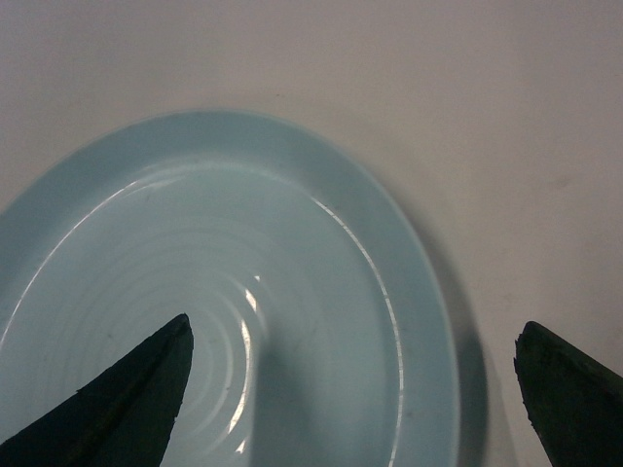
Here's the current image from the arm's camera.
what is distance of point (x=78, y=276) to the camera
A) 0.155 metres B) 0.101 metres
A)
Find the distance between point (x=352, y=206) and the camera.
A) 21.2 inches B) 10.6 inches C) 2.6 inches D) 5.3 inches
D)
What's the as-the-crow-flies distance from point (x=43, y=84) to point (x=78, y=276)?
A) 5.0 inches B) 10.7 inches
A)
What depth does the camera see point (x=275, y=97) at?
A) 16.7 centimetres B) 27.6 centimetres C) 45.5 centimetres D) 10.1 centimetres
A)
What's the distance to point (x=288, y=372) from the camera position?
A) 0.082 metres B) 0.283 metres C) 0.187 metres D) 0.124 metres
D)
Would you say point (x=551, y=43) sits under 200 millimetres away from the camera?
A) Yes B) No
A)
